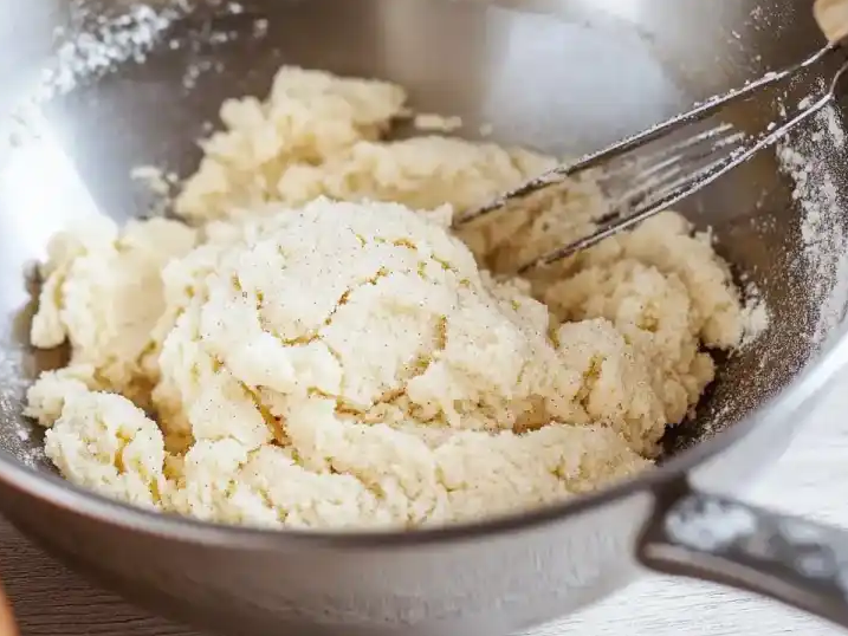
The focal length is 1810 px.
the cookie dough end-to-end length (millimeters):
140
